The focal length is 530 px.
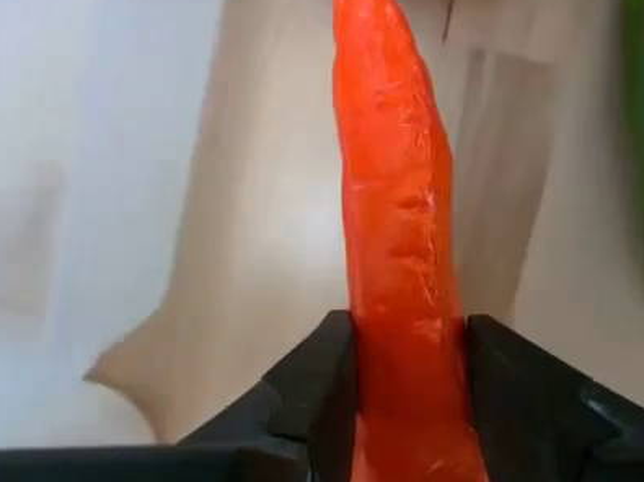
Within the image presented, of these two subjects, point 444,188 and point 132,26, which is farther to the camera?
point 132,26

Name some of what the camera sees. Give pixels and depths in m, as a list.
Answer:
- orange carrot (398, 277): 0.095 m

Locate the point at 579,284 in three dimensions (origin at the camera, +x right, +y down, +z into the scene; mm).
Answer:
(76, 13, 149)

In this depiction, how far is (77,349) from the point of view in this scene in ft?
0.552

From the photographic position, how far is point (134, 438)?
0.534 feet

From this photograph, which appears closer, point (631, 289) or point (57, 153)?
point (631, 289)

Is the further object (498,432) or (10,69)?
(10,69)

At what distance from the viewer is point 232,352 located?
16.2cm

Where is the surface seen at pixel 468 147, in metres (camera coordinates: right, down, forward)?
(0.043, -0.028, 0.153)

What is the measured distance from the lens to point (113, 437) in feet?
0.540

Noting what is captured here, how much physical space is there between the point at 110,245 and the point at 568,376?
0.455 ft

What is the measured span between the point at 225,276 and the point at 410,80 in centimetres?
8.9

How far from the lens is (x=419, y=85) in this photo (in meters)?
0.099

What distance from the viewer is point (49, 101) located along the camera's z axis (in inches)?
6.65

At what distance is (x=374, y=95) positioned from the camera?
3.90 inches

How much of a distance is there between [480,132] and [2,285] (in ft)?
0.505

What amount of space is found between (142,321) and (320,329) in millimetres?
87

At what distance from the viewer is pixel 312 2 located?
0.521 ft
